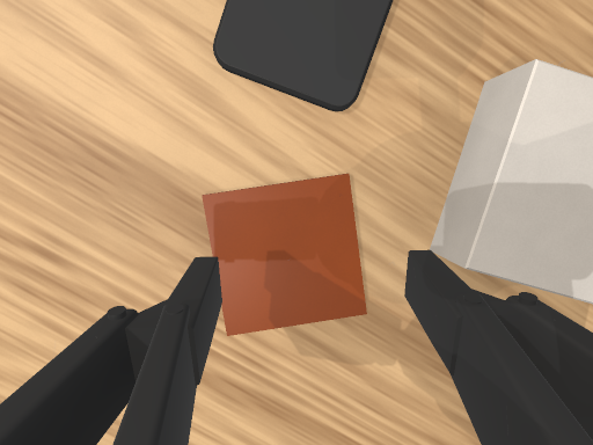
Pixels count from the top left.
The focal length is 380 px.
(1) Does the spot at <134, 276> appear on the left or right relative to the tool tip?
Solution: left
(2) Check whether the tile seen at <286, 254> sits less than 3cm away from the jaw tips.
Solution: nope
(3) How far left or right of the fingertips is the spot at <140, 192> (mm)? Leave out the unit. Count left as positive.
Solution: 80
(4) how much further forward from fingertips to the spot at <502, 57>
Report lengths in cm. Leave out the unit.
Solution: 7.1
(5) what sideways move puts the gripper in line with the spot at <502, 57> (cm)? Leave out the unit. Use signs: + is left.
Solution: -9.5
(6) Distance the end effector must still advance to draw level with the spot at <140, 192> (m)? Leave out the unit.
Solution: 0.056
